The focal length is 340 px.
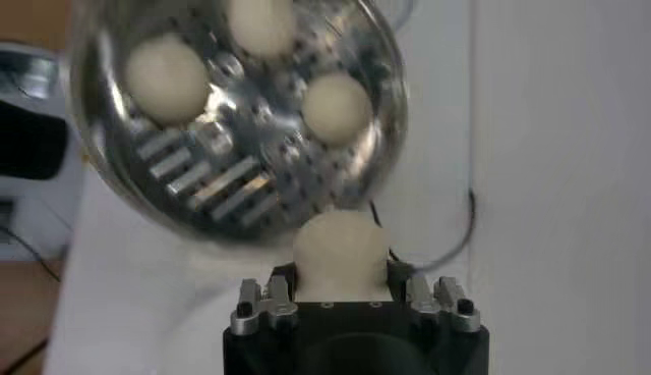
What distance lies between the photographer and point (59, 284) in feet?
3.603

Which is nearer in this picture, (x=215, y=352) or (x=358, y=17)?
(x=358, y=17)

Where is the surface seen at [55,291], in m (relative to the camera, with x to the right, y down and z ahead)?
(-0.900, 0.323, 1.093)

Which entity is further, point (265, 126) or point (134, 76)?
point (265, 126)

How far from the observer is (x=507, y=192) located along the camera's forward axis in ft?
1.980

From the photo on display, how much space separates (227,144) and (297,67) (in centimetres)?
11.9

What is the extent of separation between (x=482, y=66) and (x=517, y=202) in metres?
0.260

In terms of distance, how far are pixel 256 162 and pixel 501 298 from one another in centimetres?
47.9

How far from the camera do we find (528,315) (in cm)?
57.7

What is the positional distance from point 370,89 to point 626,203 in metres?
0.635

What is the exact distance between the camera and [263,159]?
35.9 centimetres

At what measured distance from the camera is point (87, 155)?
0.249 meters

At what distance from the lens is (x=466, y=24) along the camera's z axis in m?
0.640

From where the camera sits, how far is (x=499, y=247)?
58.3 cm

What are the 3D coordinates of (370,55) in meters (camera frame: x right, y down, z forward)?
(0.046, -0.150, 0.364)

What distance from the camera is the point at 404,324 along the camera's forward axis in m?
0.148

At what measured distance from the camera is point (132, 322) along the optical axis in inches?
17.13

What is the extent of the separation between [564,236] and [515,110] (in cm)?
25.2

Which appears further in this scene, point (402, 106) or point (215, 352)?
point (215, 352)

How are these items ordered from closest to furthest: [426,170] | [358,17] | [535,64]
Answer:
1. [358,17]
2. [426,170]
3. [535,64]

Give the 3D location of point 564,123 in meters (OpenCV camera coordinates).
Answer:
(0.467, -0.138, 0.656)

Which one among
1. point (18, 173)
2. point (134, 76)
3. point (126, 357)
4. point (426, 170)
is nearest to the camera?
point (134, 76)

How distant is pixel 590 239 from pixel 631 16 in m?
0.524
